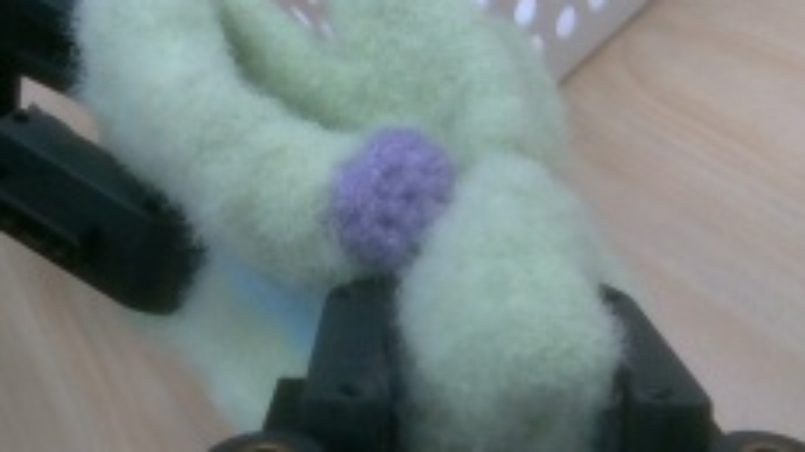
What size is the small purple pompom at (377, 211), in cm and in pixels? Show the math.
Physical size ≈ 1.7 cm
Opposite edges: (345, 248), (436, 147)
Size in the image = √((436 - 345)² + (248 - 147)²) = 136 px
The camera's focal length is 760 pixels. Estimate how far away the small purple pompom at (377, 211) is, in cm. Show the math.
Depth = focal length × physical size / size in the image = 760 × 1.7 / 136 = 9.5 cm
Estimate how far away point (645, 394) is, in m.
0.074
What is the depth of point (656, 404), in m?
0.073
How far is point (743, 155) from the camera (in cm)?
21.2
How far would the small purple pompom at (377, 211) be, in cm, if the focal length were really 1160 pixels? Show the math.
Depth = focal length × physical size / size in the image = 1160 × 1.7 / 136 = 14.5 cm
